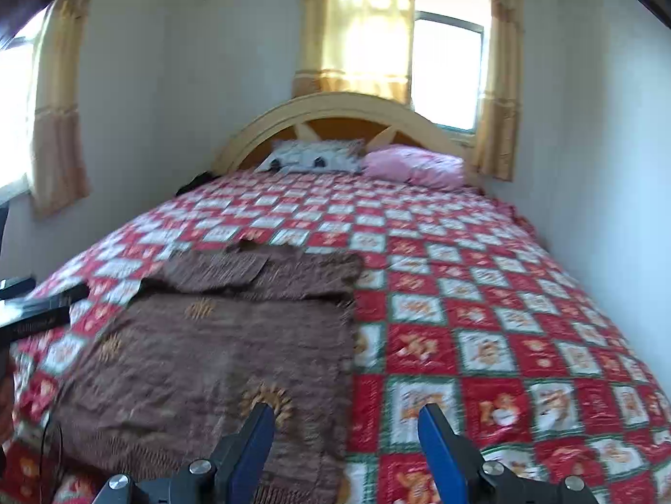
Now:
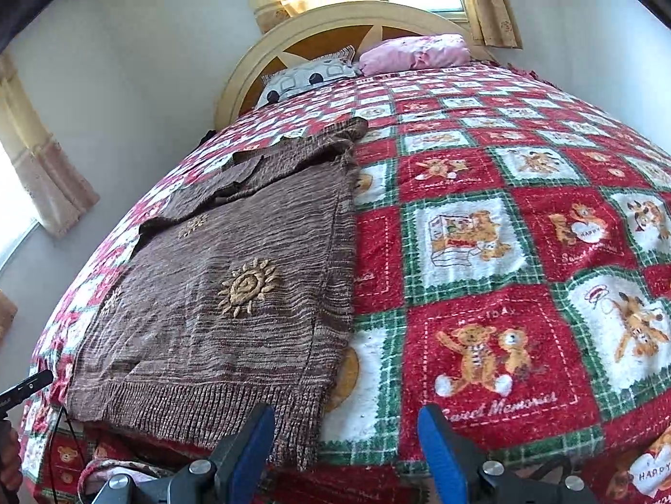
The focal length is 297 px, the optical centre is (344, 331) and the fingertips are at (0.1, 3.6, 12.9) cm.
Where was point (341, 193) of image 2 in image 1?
[344, 351]
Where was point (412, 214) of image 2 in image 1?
[392, 386]
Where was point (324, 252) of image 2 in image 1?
[330, 399]
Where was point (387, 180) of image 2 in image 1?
[378, 348]
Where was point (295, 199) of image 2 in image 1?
[305, 337]
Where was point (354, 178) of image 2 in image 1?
[354, 338]
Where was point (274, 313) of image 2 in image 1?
[290, 436]
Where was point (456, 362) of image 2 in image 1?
[407, 493]
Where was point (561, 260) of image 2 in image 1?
[479, 436]
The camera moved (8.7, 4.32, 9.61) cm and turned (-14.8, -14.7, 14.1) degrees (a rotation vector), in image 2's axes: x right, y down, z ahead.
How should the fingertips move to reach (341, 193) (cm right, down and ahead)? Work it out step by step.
Same point in image 1: (344, 351)
Lens distortion: small
With the camera's turn undone = (344, 351) rotated by (14.8, 14.7, -14.1) degrees = (418, 263)
Disparity in x = 418 - 341 = 77 px
Pixels from centre = 418 - 344 = 74 px
Depth = (focal length * move right - pixels from centre * move ahead) / disparity = (297 * 8.7 - 74 * 9.61) / 77 = (2583.9 - 711.14) / 77 = 1872.76 / 77 = 24.3 cm
Right of the camera: about -0.3 cm
Down from the camera: about -12.3 cm
Offset = (right, down, depth) - fingertips = (-0.3, -12.3, 24.3) - (0.1, 3.6, 12.9) = (-0.4, -15.9, 11.4) cm
Would closing now pinch that exact spot? no
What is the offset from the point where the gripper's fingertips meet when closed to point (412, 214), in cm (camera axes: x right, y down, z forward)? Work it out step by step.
Same point in image 1: (392, 386)
Lens distortion: too large to triangulate
Estimated depth: about 20.9 cm
Right of the camera: about 5.2 cm
Down from the camera: about -8.9 cm
Offset = (right, down, depth) - fingertips = (5.2, -8.9, 20.9) - (0.1, 3.6, 12.9) = (5.1, -12.5, 8.0) cm
Would closing now pinch that exact spot? no
